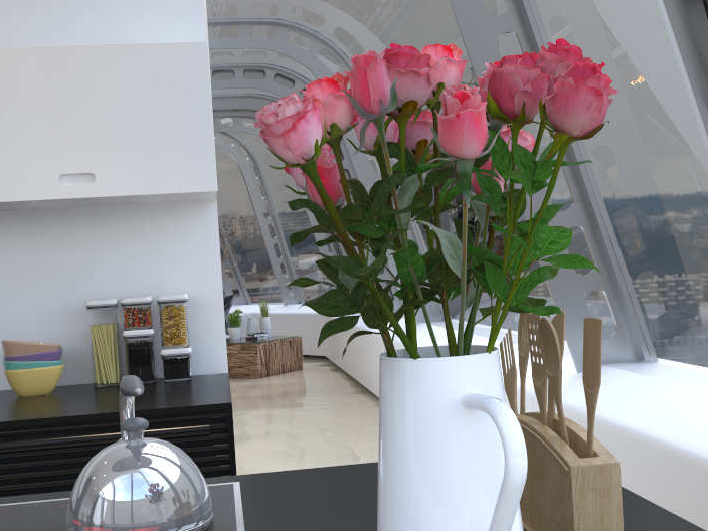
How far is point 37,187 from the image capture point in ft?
9.79

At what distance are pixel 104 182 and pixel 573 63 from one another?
2398mm

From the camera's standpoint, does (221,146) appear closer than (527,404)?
No

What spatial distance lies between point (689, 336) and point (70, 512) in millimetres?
2799

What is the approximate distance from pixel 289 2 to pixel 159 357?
4066mm

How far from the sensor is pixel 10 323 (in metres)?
3.29

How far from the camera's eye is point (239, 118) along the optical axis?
11.4m

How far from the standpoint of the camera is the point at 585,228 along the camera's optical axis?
12.9 ft

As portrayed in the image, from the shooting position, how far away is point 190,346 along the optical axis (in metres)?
3.29

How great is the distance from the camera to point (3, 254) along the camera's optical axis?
10.8 feet

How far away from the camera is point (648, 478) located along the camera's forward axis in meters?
2.86

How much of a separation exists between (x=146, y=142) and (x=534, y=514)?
86.5 inches

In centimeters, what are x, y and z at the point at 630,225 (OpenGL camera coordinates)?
(113, 16, -366)

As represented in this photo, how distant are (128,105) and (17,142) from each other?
0.38 meters

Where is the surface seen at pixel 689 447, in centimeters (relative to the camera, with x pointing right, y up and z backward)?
(99, -54, -264)

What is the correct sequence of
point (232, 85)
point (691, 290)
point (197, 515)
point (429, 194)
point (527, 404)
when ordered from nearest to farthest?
point (429, 194), point (197, 515), point (691, 290), point (527, 404), point (232, 85)

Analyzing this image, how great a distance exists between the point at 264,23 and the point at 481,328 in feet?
9.88

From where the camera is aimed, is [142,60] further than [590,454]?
Yes

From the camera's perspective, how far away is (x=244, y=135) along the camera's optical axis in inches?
485

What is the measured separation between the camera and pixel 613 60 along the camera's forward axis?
3.33m

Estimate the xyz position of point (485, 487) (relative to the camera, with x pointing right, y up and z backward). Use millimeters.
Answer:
(123, -208, -835)

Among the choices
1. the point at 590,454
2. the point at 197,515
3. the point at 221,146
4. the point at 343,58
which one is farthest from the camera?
the point at 221,146

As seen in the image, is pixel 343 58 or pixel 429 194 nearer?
pixel 429 194
